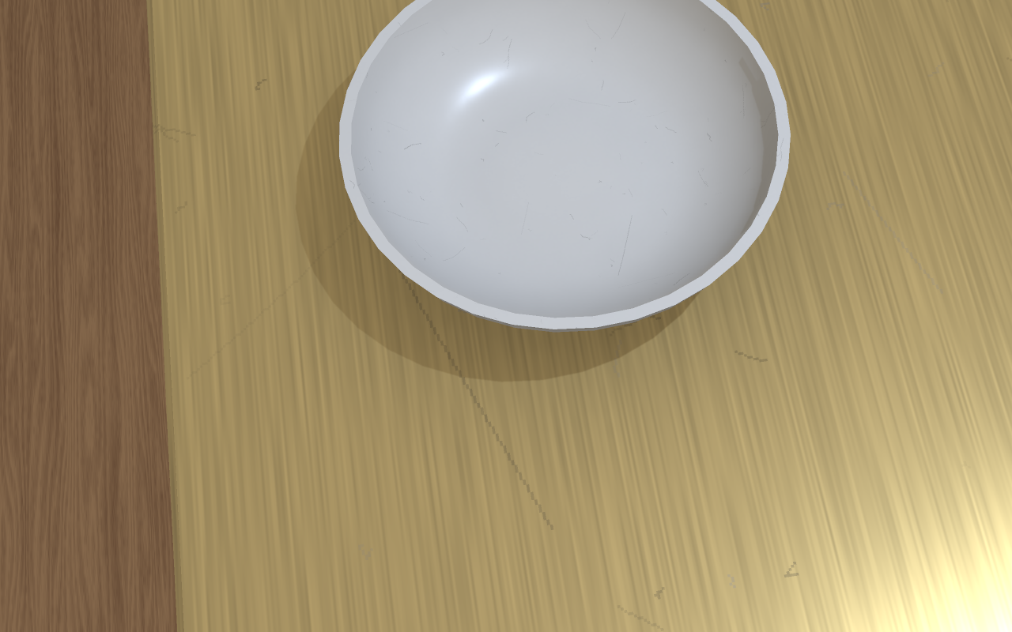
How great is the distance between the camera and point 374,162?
40.4cm

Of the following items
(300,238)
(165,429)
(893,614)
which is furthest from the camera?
(165,429)

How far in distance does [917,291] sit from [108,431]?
0.793 metres

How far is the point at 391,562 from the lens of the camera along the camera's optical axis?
373mm

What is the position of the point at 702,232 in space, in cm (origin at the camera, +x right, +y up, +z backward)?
(4.9, 2.1, -40.0)

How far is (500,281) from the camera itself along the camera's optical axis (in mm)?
399

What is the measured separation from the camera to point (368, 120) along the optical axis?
15.97 inches

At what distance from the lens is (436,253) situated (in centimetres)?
39.9

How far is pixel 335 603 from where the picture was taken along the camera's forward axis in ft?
1.209

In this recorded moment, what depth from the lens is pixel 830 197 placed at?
41.4 centimetres

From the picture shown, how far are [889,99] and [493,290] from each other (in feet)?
0.400

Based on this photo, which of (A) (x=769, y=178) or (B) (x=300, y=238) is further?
(B) (x=300, y=238)

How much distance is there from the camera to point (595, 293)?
396 mm

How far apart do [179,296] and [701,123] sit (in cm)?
14.2

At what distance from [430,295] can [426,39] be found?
0.069 metres

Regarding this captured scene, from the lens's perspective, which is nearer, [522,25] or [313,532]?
[313,532]

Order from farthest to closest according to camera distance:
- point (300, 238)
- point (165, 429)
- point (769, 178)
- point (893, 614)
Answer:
point (165, 429)
point (300, 238)
point (769, 178)
point (893, 614)

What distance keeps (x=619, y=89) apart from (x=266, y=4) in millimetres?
104

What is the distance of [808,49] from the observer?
1.430 ft

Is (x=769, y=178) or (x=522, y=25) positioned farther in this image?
(x=522, y=25)

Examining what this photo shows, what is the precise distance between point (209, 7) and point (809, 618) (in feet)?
0.769

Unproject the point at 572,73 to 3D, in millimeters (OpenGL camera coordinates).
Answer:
(18, 65, -429)

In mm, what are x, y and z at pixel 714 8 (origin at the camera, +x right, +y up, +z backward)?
(54, 79, -410)
